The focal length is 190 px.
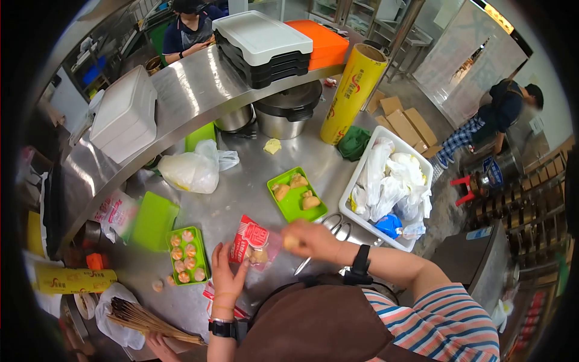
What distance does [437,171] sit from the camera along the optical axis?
1.765 metres

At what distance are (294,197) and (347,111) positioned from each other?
29.7 cm

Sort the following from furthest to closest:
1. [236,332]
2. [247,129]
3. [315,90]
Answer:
[247,129] → [315,90] → [236,332]

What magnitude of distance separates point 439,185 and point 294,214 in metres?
2.048

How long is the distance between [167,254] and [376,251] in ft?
1.893

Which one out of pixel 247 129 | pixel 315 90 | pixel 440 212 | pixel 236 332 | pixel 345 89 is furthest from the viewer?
pixel 440 212

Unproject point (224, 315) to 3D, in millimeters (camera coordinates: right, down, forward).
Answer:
(-159, 266, 310)

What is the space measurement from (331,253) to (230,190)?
0.358 m

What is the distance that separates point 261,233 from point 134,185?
62.1cm

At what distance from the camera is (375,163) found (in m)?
0.515

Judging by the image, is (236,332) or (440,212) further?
(440,212)

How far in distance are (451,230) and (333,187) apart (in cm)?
190.2

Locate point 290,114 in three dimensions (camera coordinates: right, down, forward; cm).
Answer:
(-2.0, -20.1, 45.8)

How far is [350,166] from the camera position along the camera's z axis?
64.4cm

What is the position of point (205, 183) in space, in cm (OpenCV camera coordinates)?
(-25.5, -2.3, 46.7)

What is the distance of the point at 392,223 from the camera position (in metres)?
0.482

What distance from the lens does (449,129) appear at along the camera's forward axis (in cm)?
202.4

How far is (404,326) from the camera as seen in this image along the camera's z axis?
0.521ft

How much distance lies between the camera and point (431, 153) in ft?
4.869

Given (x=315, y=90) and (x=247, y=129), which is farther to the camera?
(x=247, y=129)

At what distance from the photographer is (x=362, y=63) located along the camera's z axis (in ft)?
1.030

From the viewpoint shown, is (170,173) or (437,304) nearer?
(437,304)

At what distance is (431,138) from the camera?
1574mm
